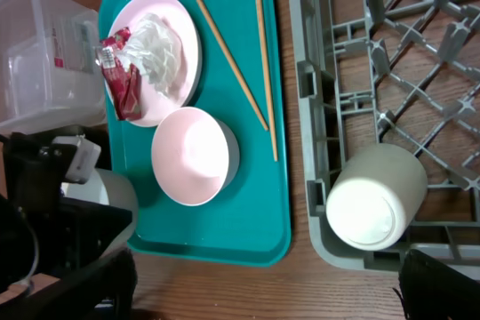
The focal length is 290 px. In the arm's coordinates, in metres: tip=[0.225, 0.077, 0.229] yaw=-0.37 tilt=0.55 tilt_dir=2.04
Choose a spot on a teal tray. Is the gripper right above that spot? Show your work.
Teal tray: at (232, 230)
Spot straight below the gripper: (339, 197)
Offset right in the image: about -0.162 m
Offset up in the image: about -0.081 m
Image right, in the arm's axes = (cos(yaw), sin(yaw)) = (cos(-0.37), sin(-0.37)) = (0.932, -0.362)
Image up, in the arm's axes = (-sin(yaw), cos(yaw)) = (0.362, 0.932)
Move = offset right * image right + offset up * image up = -0.162 * (0.932, -0.362) + (-0.081) * (0.362, 0.932) = (-0.180, -0.017) m
Goal = tip + move = (0.225, 0.077) + (-0.180, -0.017) = (0.045, 0.060) m
Distance to move = sqrt((-0.180)^2 + (-0.017)^2) = 0.181 m
Lined up (within 0.02 m)? 0.181 >= 0.02, so no
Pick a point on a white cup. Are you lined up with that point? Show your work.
White cup: at (379, 191)
Spot straight below the gripper: (339, 197)
Offset right in the image: about 0.026 m
Offset up in the image: about 0.007 m
Image right, in the arm's axes = (cos(yaw), sin(yaw)) = (cos(-0.37), sin(-0.37)) = (0.932, -0.362)
Image up, in the arm's axes = (-sin(yaw), cos(yaw)) = (0.362, 0.932)
Move = offset right * image right + offset up * image up = 0.026 * (0.932, -0.362) + 0.007 * (0.362, 0.932) = (0.027, -0.003) m
Goal = tip + move = (0.225, 0.077) + (0.027, -0.003) = (0.252, 0.074) m
Distance to move = sqrt(0.027^2 + (-0.003)^2) = 0.027 m
Lined up (within 0.02 m)? 0.027 >= 0.02, so no
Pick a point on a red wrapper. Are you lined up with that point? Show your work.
Red wrapper: at (124, 81)
Spot straight below the gripper: (339, 197)
Offset right in the image: about -0.334 m
Offset up in the image: about 0.125 m
Image right, in the arm's axes = (cos(yaw), sin(yaw)) = (cos(-0.37), sin(-0.37)) = (0.932, -0.362)
Image up, in the arm's axes = (-sin(yaw), cos(yaw)) = (0.362, 0.932)
Move = offset right * image right + offset up * image up = -0.334 * (0.932, -0.362) + 0.125 * (0.362, 0.932) = (-0.266, 0.237) m
Goal = tip + move = (0.225, 0.077) + (-0.266, 0.237) = (-0.041, 0.314) m
Distance to move = sqrt((-0.266)^2 + 0.237^2) = 0.356 m
Lined up (within 0.02 m)? 0.356 >= 0.02, so no
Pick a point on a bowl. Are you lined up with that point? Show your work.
Bowl: at (195, 151)
Spot straight below the gripper: (339, 197)
Offset right in the image: about -0.215 m
Offset up in the image: about 0.024 m
Image right, in the arm's axes = (cos(yaw), sin(yaw)) = (cos(-0.37), sin(-0.37)) = (0.932, -0.362)
Image up, in the arm's axes = (-sin(yaw), cos(yaw)) = (0.362, 0.932)
Move = offset right * image right + offset up * image up = -0.215 * (0.932, -0.362) + 0.024 * (0.362, 0.932) = (-0.192, 0.100) m
Goal = tip + move = (0.225, 0.077) + (-0.192, 0.100) = (0.033, 0.177) m
Distance to move = sqrt((-0.192)^2 + 0.100^2) = 0.216 m
Lined up (within 0.02 m)? 0.216 >= 0.02, so no
